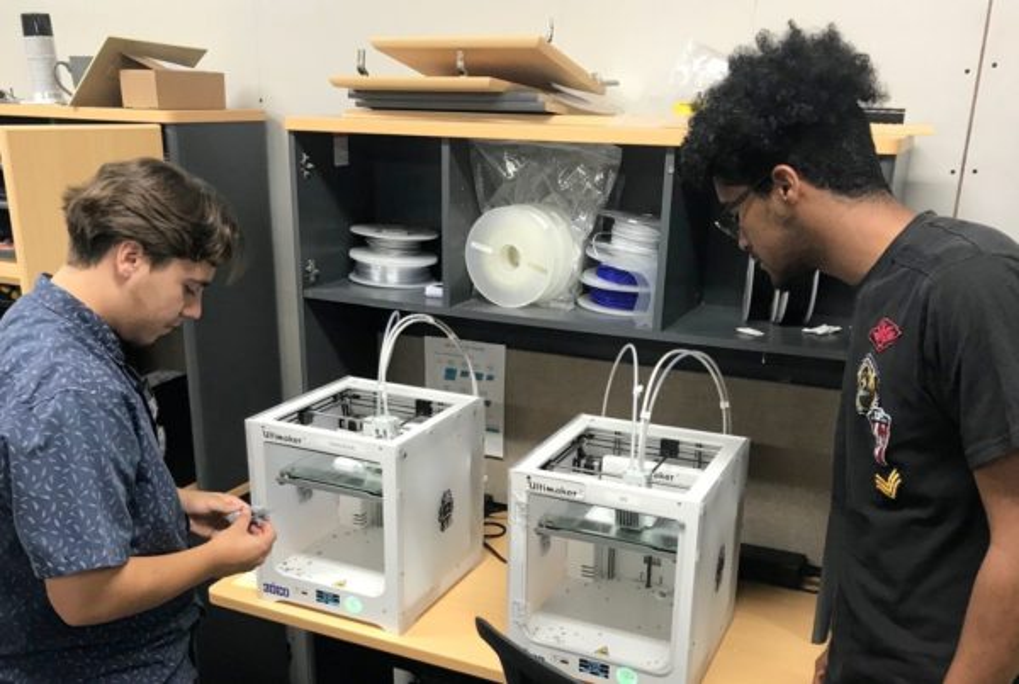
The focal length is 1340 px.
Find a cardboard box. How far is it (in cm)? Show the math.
Location: (146, 68)
Edge pixels: (84, 75), (223, 82)
Size in the image = √((223 − 84)² + (82 − 75)²) = 139 px
True size ≈ 32.3 cm
Distance = focal length × true size ÷ size in the image = 1340 × 32.3 ÷ 139 = 311.4 cm
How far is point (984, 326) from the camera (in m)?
1.964
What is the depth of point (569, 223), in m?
2.834
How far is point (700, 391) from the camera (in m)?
2.969
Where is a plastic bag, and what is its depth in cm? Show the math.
Location: (695, 73)
Edge pixels: (673, 111), (710, 48)
Size in the image = √((710 − 673)² + (111 − 48)²) = 73 px
True size ≈ 15.1 cm
Distance = focal length × true size ÷ size in the image = 1340 × 15.1 ÷ 73 = 277.2 cm
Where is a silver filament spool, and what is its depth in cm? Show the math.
Location: (391, 269)
Edge pixels: (354, 267), (430, 272)
Size in the image = √((430 − 354)² + (272 − 267)²) = 76 px
True size ≈ 17.3 cm
Distance = focal length × true size ÷ size in the image = 1340 × 17.3 ÷ 76 = 305.0 cm
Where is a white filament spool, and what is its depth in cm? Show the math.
Location: (522, 255)
Edge pixels: (467, 262), (578, 246)
Size in the image = √((578 − 467)² + (262 − 246)²) = 112 px
True size ≈ 23.3 cm
Distance = focal length × true size ÷ size in the image = 1340 × 23.3 ÷ 112 = 278.8 cm
